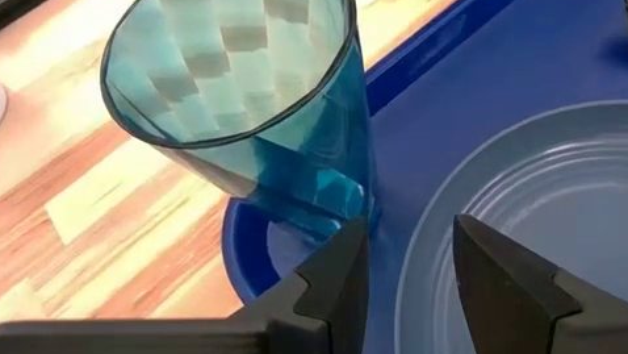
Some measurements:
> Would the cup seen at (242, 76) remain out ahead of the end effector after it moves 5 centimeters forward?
Yes.
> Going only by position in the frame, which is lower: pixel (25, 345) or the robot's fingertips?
Pixel (25, 345).
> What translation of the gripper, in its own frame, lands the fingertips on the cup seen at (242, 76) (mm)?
Left 71 millimeters, up 24 millimeters and forward 105 millimeters.
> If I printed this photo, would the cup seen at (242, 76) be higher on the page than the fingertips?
Yes.
